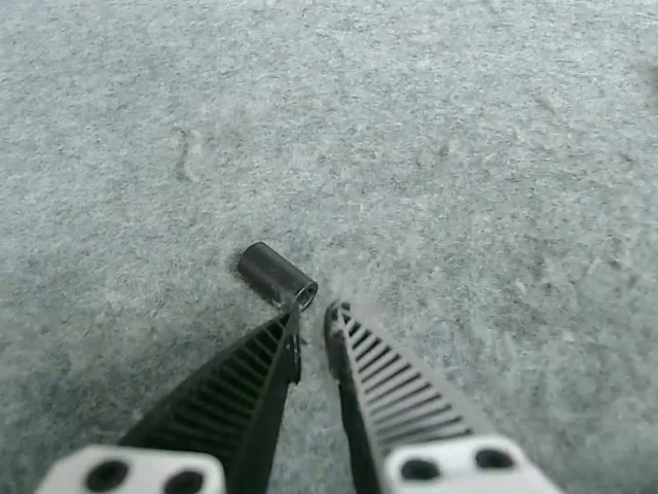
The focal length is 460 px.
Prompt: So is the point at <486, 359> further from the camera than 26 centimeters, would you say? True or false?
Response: False

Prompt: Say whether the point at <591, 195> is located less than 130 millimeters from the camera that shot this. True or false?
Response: False

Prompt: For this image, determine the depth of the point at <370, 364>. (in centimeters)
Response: 10.3 centimeters

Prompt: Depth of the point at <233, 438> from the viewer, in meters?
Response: 0.083 meters

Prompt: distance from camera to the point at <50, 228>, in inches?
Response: 9.4 inches

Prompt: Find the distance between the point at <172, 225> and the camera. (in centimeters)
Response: 23.5 centimeters

